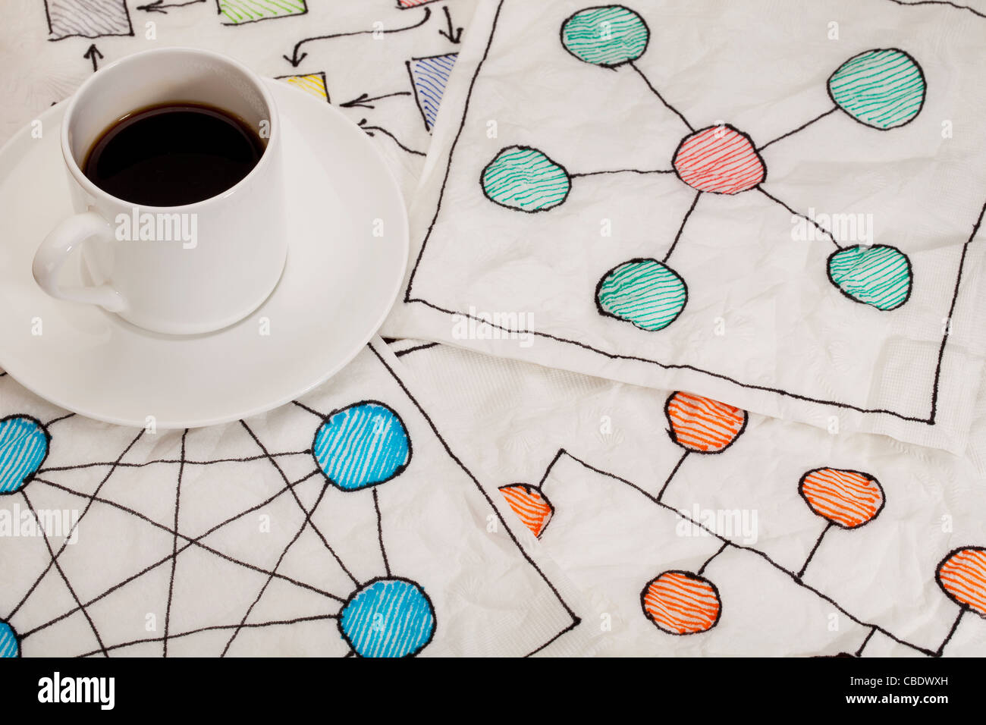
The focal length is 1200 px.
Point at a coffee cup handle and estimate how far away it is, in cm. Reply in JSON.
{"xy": [60, 255], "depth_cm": 31.5}
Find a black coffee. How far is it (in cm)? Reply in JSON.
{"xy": [173, 154], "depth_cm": 34.8}
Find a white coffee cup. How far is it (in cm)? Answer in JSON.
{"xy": [168, 246], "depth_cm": 32.4}
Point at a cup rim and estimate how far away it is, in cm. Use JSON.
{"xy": [183, 207], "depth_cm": 31.5}
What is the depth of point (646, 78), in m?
0.44
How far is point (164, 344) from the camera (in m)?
0.36
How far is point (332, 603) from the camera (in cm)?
37.0
